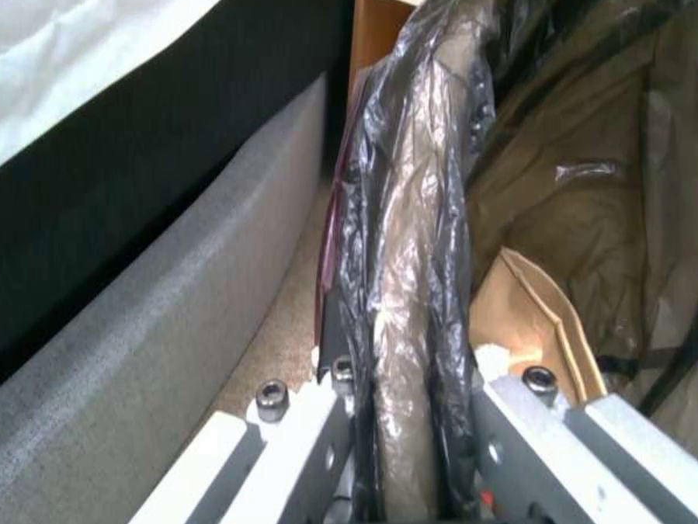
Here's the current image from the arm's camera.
In this picture, how far from the camera is the spot at pixel (11, 144)?
=> 18.6 centimetres, roughly.
hey which is further back, the spot at pixel (284, 264) or the spot at pixel (54, 400)
=> Probably the spot at pixel (284, 264).
Say which is nearer to the lens: the spot at pixel (307, 78) or the spot at pixel (108, 390).
=> The spot at pixel (108, 390) is closer.
Would the spot at pixel (67, 433) be farther from the viewpoint than the spot at pixel (134, 39)? Reply YES or NO.
=> YES
If I drew a straight line from the spot at pixel (108, 390) to the spot at pixel (307, 78), how long would it be?
=> Around 36.6 centimetres.
Distance between the spot at pixel (284, 264) and the spot at pixel (11, 144) please
=> Looks like 36.3 centimetres.
